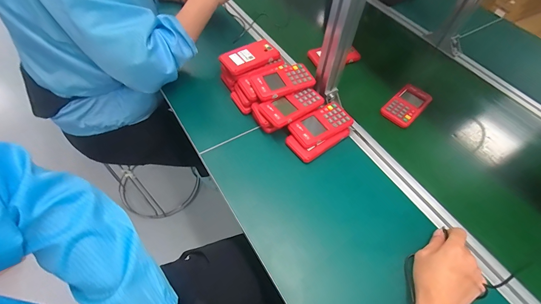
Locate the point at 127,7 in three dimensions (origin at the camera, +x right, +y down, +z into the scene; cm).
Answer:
(-25.5, -25.8, 50.1)

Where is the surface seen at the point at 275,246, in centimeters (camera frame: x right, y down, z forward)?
(0.8, 15.9, 47.1)

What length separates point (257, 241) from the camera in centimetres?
47.8

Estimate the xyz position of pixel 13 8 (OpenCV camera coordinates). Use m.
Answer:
(-0.446, -0.249, 0.487)

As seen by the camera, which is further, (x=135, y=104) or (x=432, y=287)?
(x=135, y=104)

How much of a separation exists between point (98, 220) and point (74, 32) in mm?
363

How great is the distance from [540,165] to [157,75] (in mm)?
1572

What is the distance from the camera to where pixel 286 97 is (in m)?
0.59

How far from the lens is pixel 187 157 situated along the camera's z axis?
84.4 cm

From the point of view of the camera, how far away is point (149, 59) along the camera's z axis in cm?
54.9

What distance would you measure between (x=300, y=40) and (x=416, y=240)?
36.13 inches

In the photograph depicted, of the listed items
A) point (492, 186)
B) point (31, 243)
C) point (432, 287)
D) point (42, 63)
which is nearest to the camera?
point (31, 243)

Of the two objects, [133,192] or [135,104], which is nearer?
[135,104]

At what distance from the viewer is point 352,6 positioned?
0.46 metres

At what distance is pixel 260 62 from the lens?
2.075 ft

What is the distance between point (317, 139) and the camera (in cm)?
55.4

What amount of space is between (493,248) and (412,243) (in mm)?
1242

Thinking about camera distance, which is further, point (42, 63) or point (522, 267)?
point (522, 267)

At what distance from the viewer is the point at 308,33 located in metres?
1.15

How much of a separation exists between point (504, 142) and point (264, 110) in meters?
2.23

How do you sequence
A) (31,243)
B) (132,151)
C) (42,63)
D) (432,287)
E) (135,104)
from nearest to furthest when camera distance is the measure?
(31,243) → (432,287) → (42,63) → (135,104) → (132,151)

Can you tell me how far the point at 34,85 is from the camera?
647 millimetres

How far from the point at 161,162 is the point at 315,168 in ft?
1.65
